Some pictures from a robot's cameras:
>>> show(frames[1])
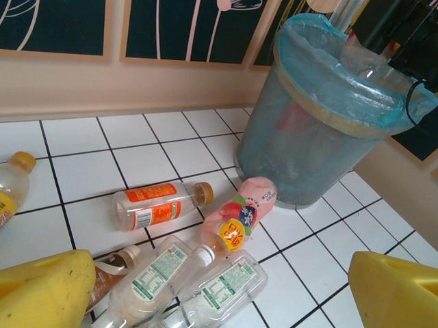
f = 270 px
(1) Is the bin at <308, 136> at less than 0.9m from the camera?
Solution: Yes.
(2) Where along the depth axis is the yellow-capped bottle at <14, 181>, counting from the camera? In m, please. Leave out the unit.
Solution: 0.348
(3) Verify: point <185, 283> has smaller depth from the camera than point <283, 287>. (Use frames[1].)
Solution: Yes.
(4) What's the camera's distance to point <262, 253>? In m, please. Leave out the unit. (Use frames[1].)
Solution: 0.457
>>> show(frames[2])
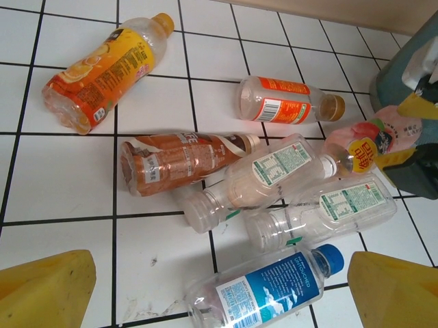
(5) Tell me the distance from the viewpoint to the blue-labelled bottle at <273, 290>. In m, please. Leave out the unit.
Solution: 0.232
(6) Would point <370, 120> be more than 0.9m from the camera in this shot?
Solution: No.
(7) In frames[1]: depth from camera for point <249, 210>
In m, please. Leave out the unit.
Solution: 0.433
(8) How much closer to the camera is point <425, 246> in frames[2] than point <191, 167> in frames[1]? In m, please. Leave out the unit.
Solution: 0.175
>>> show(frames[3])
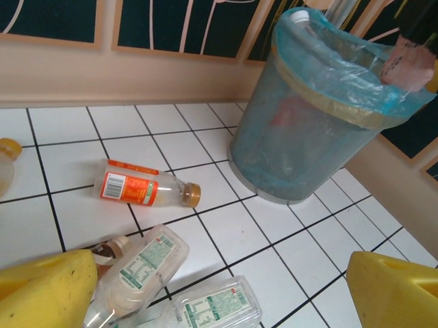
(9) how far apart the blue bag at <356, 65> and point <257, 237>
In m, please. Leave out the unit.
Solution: 0.303
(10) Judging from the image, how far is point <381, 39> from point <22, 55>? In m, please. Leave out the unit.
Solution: 0.805
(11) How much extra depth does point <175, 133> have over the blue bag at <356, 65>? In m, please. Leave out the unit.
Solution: 0.236
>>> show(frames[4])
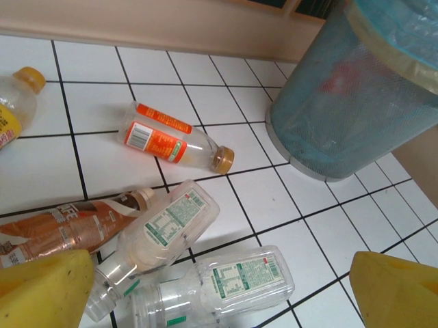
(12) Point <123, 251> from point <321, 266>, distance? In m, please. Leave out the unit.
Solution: 0.285
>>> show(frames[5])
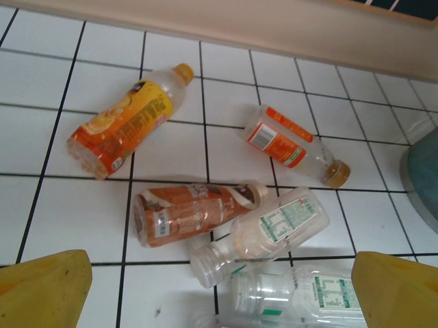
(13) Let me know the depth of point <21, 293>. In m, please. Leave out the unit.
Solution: 0.064
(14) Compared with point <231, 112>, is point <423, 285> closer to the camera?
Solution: Yes.
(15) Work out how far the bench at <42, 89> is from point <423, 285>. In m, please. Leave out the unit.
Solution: 0.445
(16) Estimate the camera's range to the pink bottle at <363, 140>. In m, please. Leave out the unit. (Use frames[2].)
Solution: 0.334
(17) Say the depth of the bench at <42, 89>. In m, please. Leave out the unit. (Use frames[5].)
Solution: 0.371
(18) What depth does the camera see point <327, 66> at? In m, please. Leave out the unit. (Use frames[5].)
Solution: 0.574
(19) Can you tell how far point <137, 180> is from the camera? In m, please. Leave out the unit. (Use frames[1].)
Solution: 0.478
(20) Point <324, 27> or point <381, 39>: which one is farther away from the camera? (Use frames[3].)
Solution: point <381, 39>
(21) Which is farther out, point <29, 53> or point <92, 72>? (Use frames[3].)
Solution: point <92, 72>
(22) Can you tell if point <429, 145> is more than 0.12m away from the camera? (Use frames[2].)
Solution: Yes.
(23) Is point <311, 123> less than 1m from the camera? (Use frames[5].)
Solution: Yes.
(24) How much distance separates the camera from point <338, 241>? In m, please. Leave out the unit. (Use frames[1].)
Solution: 0.534
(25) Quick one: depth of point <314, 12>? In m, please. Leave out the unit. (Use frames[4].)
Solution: 0.674
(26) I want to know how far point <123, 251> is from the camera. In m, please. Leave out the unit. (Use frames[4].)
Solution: 0.260
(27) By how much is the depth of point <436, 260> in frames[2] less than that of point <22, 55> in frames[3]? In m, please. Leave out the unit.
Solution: 0.094
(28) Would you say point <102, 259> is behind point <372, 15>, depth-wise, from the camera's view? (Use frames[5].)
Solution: No.
